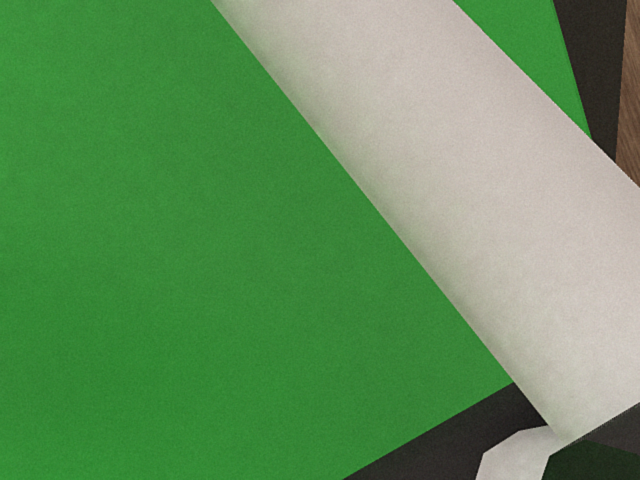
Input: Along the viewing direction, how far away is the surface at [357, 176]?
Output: Looks like 64.2cm.
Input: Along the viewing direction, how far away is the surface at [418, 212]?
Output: Looks like 59.9cm.
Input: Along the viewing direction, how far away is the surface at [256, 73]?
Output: Looks like 106.0cm.
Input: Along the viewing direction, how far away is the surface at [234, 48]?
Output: Looks like 107.8cm.
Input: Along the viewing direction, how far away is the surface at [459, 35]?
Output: Looks like 63.6cm.
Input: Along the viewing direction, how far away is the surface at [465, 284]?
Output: Looks like 57.7cm.
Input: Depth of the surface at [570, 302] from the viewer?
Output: Around 53.7cm.
